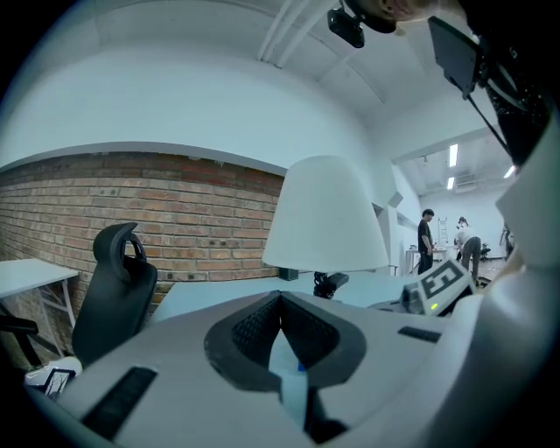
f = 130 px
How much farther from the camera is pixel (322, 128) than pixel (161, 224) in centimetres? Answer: 51.8 cm
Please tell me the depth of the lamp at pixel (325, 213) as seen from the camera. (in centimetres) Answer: 16.3 cm
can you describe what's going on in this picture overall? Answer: it's a fisheye view from a gripper in a bright indoor space with white upper walls and a brick section below. a pale cone-shaped object, like a lampshade, is in the middle, with a black chair and a white table off to the left. a couple of people are standing around in the background on the right.
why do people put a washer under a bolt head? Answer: it spreads the clamping load over a wider area and helps protect the surface from damage.
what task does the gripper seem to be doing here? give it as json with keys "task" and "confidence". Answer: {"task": "possibly handling or approaching a white lampshade-like object at a table", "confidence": "low"}
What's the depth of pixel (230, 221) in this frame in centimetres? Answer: 72.8 cm
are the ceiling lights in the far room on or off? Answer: they're on
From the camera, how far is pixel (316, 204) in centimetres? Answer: 17.0 cm
